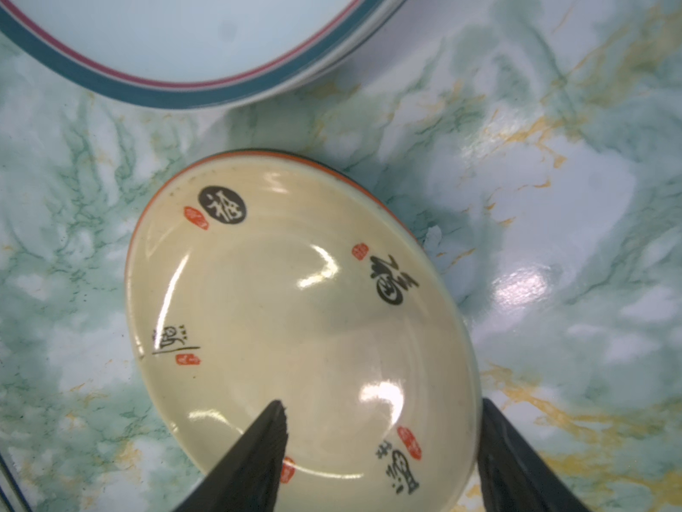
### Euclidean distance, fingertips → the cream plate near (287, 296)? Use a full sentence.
From the fingertips, the distance to the cream plate near (287, 296) comes to 2.4in.

